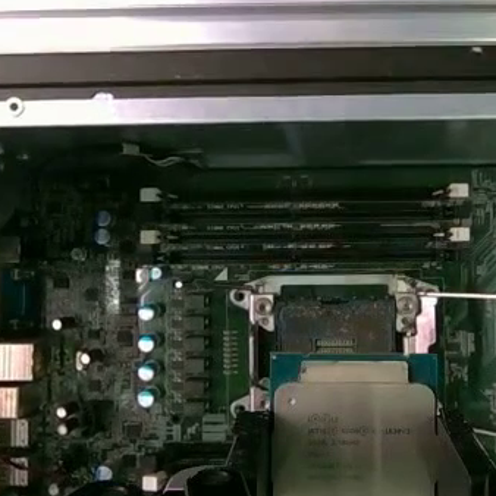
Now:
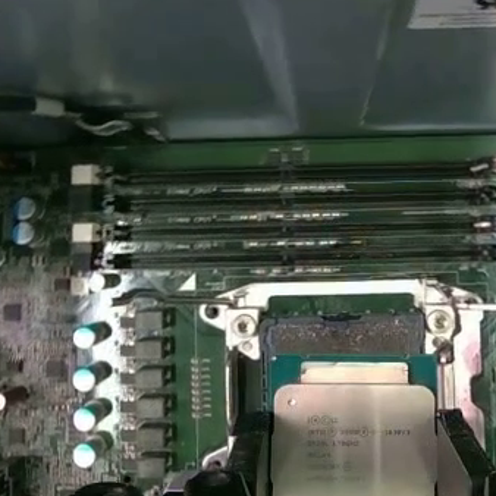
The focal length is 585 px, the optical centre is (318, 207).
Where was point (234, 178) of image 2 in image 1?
[256, 198]
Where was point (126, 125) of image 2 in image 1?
[179, 159]
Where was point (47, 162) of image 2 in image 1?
[118, 183]
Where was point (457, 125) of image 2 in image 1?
[421, 160]
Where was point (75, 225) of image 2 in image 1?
[142, 231]
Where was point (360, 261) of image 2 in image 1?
[348, 260]
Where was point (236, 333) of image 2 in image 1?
[258, 312]
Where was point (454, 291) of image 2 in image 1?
[418, 283]
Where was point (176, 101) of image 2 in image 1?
[219, 147]
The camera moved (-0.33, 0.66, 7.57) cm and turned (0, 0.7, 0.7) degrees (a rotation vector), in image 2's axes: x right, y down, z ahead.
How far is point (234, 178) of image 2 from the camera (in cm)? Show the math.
Match in image 1: (256, 198)
Lens distortion: small
Without the rotation = (256, 198) rotated by (0, -0.7, -0.7) degrees = (249, 199)
Shift in y = 199 - 178 = 21 px
Pixels from centre = 199 - 207 = -8 px
Depth = (focal length * move down - pixels from centre * move ahead) / shift = (585 * 0.66 - (-8) * 7.57) / 21 = (386.1 - (-60.56)) / 21 = 446.66 / 21 = 21.3 cm
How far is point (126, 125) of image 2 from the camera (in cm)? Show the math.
Match in image 1: (179, 159)
Lens distortion: small
Without the rotation = (179, 159) rotated by (0, -0.7, -0.7) degrees = (171, 161)
Shift in x = 171 - 126 = 45 px
Pixels from centre = 171 - 318 = -147 px
Depth = (focal length * move right - pixels from centre * move ahead) / shift = (585 * (-0.33) - (-147) * 7.57) / 45 = (-193.05 - (-1112.79)) / 45 = 919.74 / 45 = 20.4 cm
